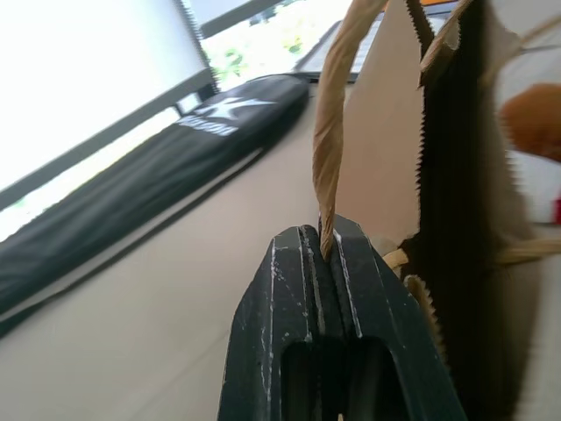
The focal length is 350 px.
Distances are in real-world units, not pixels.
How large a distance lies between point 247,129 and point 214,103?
159 mm

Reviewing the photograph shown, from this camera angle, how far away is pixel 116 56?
0.66 meters

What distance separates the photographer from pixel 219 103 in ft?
1.98

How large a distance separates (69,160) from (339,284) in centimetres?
74.1

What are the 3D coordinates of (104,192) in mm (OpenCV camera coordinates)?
(-244, -26, 479)

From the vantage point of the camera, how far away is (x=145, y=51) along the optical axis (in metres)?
0.68

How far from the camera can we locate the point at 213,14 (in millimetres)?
742

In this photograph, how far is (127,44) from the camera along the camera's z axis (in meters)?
0.66

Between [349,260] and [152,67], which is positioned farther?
[152,67]

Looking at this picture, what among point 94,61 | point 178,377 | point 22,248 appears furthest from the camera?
point 94,61

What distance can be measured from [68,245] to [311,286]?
1.454ft

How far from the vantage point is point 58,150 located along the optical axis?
0.65 metres

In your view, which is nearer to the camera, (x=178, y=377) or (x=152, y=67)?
(x=178, y=377)

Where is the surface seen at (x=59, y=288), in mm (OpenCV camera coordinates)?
(-266, 93, 413)

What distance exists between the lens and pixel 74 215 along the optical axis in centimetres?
45.7

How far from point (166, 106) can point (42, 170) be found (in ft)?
0.88

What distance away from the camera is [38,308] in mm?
404

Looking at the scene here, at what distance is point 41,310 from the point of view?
0.40m

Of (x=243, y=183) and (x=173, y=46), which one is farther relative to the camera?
(x=173, y=46)

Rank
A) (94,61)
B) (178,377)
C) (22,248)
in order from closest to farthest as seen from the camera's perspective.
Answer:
(178,377) < (22,248) < (94,61)

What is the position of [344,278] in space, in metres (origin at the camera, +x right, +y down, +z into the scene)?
(0.012, 0.013, 0.066)

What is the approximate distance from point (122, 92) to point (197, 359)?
23.12 inches
